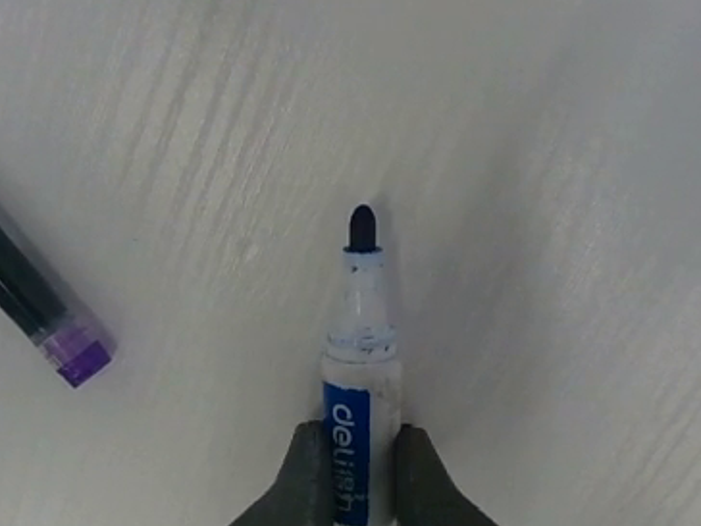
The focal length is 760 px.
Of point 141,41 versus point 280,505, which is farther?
point 141,41

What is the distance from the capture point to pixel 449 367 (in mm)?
144

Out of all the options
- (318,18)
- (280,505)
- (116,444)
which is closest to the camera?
(280,505)

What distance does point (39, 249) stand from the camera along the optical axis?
14.6 cm

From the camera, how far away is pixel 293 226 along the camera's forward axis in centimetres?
14.1

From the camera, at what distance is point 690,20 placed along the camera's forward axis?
0.127 metres

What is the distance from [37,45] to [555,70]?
0.295 feet

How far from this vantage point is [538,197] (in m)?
0.136

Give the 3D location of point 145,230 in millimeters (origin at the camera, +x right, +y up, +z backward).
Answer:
(-38, 6, -143)

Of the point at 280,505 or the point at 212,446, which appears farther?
the point at 212,446

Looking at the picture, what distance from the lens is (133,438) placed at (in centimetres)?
15.3

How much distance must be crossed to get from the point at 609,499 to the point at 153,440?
9.4 centimetres

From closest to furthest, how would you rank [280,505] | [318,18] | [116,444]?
[280,505]
[318,18]
[116,444]

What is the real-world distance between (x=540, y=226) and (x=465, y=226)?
0.044ft

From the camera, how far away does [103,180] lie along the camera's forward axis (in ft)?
0.467

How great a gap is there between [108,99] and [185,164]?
1.7 cm

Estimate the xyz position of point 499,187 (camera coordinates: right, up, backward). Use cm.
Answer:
(2.7, 1.3, -13.6)

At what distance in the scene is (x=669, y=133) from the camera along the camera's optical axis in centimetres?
13.1

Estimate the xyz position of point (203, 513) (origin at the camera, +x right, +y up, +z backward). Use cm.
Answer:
(-3.1, -5.3, -15.6)

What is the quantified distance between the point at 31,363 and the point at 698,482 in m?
0.136

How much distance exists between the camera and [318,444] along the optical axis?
0.129m

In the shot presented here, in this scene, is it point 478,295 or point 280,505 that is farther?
point 478,295

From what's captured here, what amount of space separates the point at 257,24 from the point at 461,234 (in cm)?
5.1
